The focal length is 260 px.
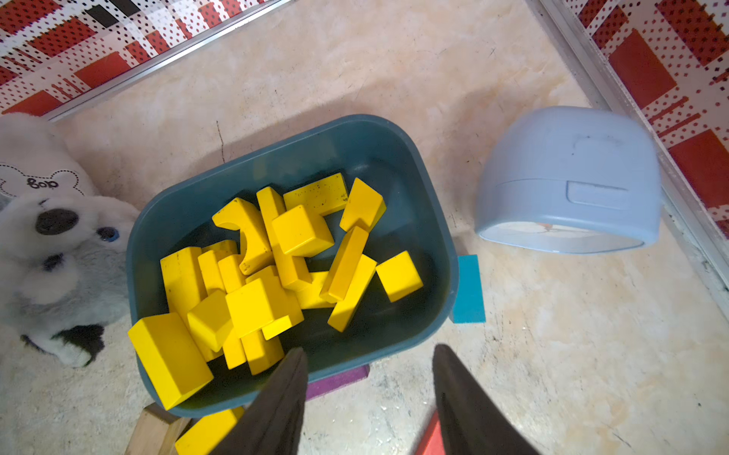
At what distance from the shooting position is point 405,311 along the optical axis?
22.1cm

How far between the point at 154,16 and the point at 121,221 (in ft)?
0.88

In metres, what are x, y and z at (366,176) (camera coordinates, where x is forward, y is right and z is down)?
(0.249, 0.000, -0.044)

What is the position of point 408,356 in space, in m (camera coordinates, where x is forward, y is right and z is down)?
(0.227, 0.037, 0.110)

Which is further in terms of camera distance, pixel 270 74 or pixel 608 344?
pixel 270 74

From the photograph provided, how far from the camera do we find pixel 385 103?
27.2 centimetres

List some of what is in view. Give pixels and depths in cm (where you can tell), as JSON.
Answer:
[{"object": "teal block", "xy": [467, 287], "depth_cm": 20.8}, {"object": "pale blue container", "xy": [568, 176], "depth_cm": 14.4}, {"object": "dark teal bin", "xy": [370, 153], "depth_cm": 23.4}, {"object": "plush dog", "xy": [59, 252]}]

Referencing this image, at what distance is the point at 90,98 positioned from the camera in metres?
0.35

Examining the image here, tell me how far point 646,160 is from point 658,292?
139 millimetres

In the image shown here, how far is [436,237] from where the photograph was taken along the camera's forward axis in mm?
190

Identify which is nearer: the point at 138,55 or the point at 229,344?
the point at 229,344

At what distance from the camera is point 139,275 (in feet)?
0.69

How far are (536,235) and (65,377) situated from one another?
1.565 feet

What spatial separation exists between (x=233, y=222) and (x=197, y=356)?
0.10 metres

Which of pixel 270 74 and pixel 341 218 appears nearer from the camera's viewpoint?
pixel 341 218

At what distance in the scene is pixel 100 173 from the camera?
0.30 m

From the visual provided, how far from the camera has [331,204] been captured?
24.2 centimetres

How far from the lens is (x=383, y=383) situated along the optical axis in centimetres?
22.6
